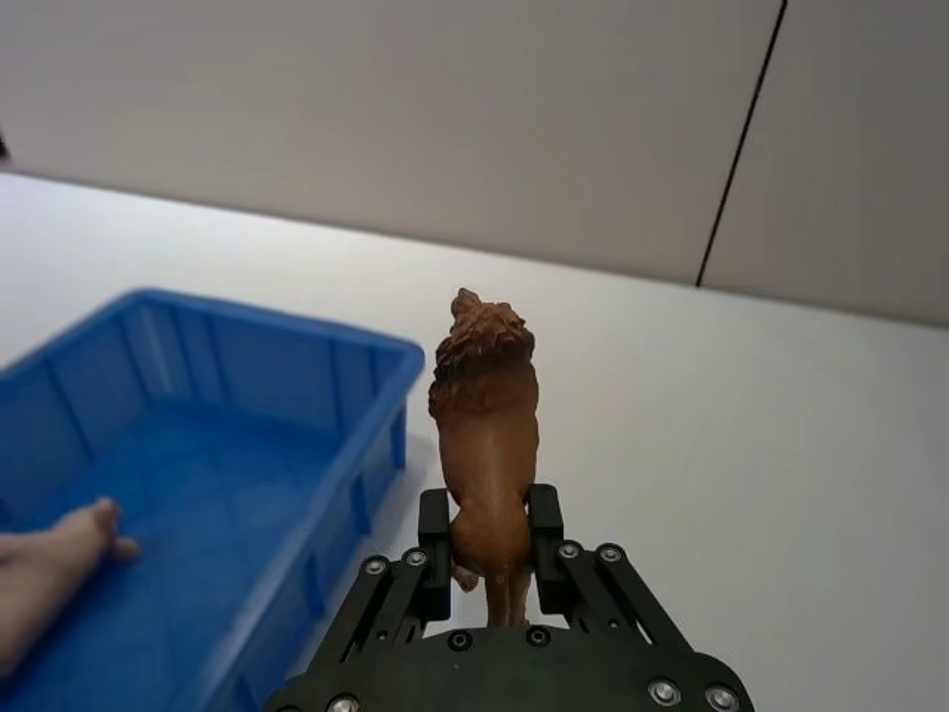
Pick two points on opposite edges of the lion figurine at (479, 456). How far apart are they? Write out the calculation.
Actual span ≈ 2.7 cm
Opposite edges: (441, 456), (536, 456)
Span in pixels = 536 - 441 = 95 px
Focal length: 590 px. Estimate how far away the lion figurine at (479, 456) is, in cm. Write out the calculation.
Depth = focal length · actual span / span in pixels = 590 · 2.7 / 95 = 16.8 cm
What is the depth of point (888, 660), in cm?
25.7
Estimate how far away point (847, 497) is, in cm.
33.5
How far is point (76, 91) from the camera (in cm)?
57.0
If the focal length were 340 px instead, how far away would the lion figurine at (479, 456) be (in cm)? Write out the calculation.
Depth = focal length · actual span / span in pixels = 340 · 2.7 / 95 = 9.7 cm
